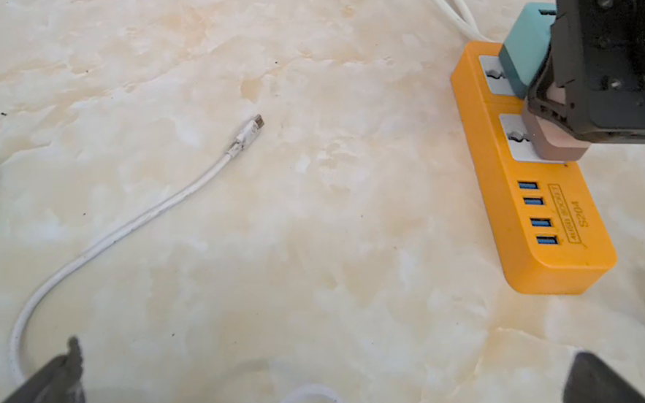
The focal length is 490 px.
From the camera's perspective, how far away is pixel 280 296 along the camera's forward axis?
260mm

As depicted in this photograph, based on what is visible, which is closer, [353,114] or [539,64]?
[539,64]

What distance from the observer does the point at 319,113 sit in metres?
0.321

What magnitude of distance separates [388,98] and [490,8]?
0.498 feet

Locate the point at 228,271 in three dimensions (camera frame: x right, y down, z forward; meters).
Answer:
(-0.048, 0.032, 0.262)

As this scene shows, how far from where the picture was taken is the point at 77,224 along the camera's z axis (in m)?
0.263

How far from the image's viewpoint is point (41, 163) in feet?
0.904

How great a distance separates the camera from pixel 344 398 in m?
0.243

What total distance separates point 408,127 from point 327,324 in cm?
13.4

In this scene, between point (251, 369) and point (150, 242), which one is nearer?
point (251, 369)

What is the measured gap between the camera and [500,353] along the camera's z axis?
10.34 inches

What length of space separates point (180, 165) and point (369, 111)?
5.01 inches

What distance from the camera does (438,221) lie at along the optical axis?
29.3 cm

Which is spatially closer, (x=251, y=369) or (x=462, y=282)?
(x=251, y=369)

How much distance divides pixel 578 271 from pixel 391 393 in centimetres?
10.9

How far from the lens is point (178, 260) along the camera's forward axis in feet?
0.858

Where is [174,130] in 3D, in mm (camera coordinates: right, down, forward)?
(-91, -42, 298)

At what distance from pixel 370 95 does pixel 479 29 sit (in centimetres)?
12.7

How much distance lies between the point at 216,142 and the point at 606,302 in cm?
23.8

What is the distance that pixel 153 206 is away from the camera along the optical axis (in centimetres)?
27.3

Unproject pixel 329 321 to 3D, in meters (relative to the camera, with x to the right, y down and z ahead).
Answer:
(0.004, 0.053, 0.257)

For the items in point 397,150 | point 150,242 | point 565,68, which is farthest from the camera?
point 397,150

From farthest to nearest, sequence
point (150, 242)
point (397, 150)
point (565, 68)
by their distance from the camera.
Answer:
point (397, 150), point (150, 242), point (565, 68)
